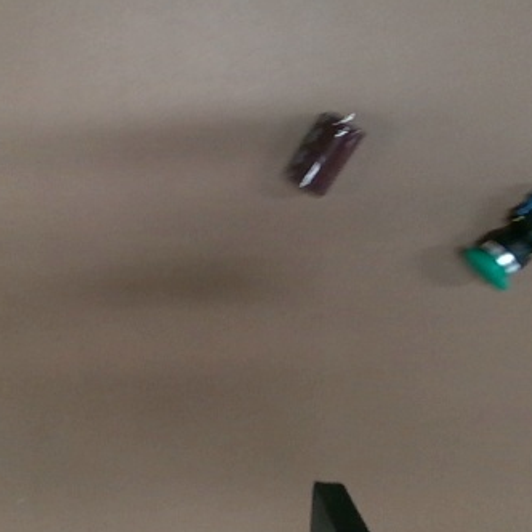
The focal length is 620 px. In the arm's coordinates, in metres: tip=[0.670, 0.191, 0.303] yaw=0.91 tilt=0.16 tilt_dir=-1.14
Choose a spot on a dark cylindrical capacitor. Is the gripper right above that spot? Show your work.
Dark cylindrical capacitor: pixel (334, 138)
Where the gripper would land: (188, 242)
Error right in the image ≈ 0.097 m
Error up in the image ≈ 0.077 m
Image right, in the arm's axes = (cos(yaw), sin(yaw)) = (cos(0.91), sin(0.91)) = (0.614, 0.790)
Image up, in the arm's axes = (-sin(yaw), cos(yaw)) = (-0.790, 0.614)
Move = error right × image right + error up × image up = 0.097 × (0.614, 0.790) + 0.077 × (-0.790, 0.614) = (-0.001, 0.124) m
Goal = tip + move = (0.670, 0.191) + (-0.001, 0.124) = (0.669, 0.315) m
Distance to move = √((-0.001)² + 0.124²) = 0.124 m
Lined up (within 0.02 m)? 0.124 ≥ 0.02, so no
